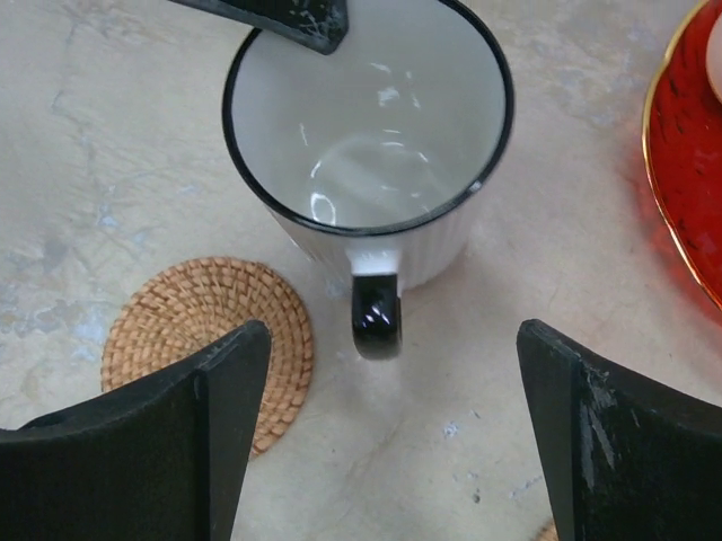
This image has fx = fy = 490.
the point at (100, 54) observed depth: 0.319 m
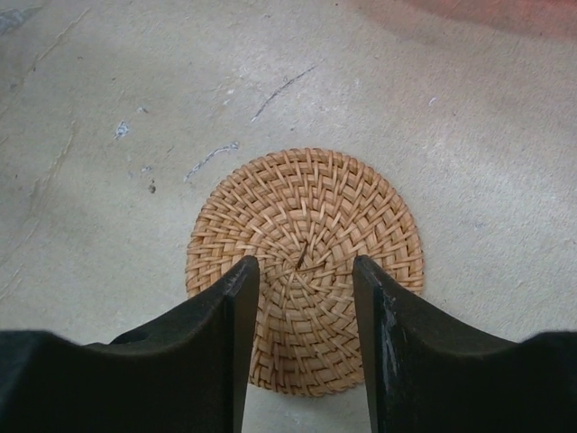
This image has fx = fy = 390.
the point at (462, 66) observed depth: 0.160 m
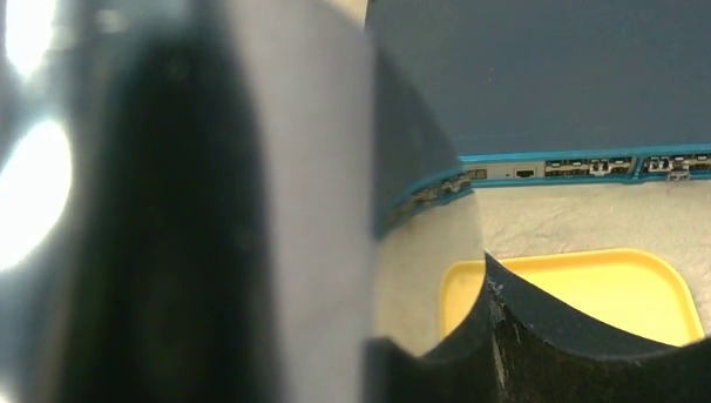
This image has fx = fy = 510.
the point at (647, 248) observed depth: 0.344 m
